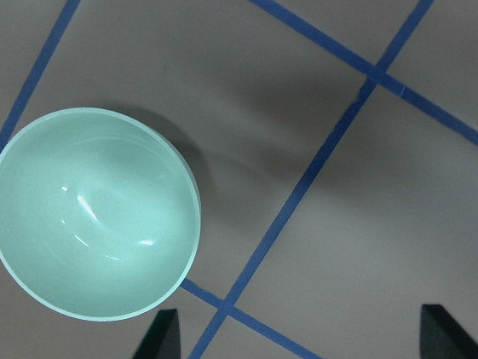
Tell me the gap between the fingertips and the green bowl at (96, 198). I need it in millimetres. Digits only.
225

